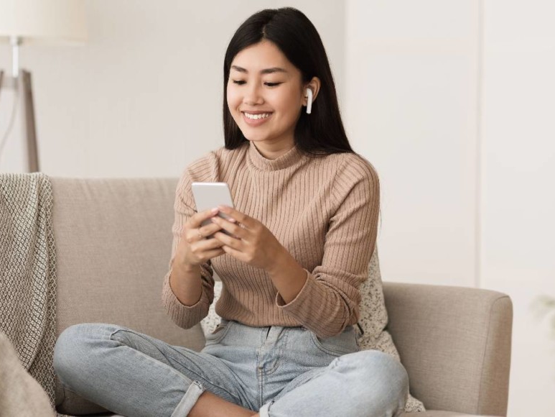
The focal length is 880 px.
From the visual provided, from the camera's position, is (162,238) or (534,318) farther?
(534,318)

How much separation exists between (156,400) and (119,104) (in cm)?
206

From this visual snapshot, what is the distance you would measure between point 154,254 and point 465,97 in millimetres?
1619

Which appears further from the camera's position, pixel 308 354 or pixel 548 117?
pixel 548 117

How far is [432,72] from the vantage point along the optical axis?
3331 millimetres

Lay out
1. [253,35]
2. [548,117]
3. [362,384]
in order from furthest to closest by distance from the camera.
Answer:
[548,117], [253,35], [362,384]

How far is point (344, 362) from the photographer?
1547 mm

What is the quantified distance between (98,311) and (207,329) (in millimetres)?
266

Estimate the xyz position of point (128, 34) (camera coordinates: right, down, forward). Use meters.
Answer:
(-0.59, -0.69, 3.48)

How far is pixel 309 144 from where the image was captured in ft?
6.19

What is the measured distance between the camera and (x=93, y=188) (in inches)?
82.8

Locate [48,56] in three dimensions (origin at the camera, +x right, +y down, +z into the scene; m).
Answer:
(-0.86, -0.57, 3.32)

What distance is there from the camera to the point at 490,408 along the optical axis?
1817 mm

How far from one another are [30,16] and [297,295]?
1.59 metres

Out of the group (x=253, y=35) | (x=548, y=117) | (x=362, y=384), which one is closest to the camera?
(x=362, y=384)

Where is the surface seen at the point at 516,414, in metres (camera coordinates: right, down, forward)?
(0.83, 0.72, 3.10)

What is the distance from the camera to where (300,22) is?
1.83 metres

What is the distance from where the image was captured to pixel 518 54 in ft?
10.1

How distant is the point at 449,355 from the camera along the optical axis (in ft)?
6.16

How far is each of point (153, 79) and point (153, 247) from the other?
1.60 meters

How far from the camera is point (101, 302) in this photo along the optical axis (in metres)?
1.96

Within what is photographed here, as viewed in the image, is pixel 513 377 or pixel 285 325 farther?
pixel 513 377

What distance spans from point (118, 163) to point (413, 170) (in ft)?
3.81
